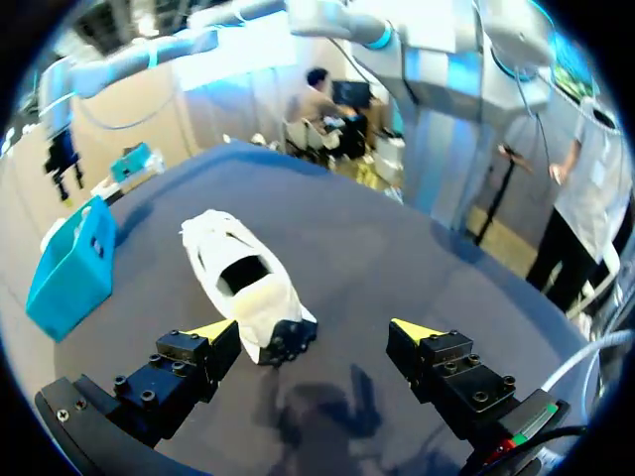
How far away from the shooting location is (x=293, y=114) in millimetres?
1780

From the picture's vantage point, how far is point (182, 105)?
145.9 centimetres

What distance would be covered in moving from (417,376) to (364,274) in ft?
0.799

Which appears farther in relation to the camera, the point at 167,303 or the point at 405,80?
the point at 405,80

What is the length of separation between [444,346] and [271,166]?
0.656 meters

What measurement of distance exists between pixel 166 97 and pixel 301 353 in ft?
7.899

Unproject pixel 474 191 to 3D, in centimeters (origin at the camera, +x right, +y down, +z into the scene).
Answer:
(56.7, -18.2, 57.4)

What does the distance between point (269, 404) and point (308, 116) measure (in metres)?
2.121

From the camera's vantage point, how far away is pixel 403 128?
65.6 cm

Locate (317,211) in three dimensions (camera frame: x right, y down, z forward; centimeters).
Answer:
(0.5, -6.5, 43.1)

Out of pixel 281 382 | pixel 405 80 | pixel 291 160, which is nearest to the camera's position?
pixel 281 382

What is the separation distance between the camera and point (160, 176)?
73.0 cm

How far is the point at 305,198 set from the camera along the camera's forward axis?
47.0 centimetres

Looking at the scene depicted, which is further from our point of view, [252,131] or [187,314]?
[252,131]

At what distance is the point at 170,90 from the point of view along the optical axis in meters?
1.272

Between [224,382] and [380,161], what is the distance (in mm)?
2226

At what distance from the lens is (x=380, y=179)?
2.105 meters

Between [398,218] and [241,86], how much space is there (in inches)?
83.75

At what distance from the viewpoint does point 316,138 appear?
1936 mm

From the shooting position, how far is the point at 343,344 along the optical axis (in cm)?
23.4

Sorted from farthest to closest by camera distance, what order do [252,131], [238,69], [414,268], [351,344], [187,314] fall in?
1. [252,131]
2. [238,69]
3. [414,268]
4. [187,314]
5. [351,344]

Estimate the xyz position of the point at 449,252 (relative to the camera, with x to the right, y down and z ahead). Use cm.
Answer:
(24.6, 1.7, 32.8)

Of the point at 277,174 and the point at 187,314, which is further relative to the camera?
the point at 277,174
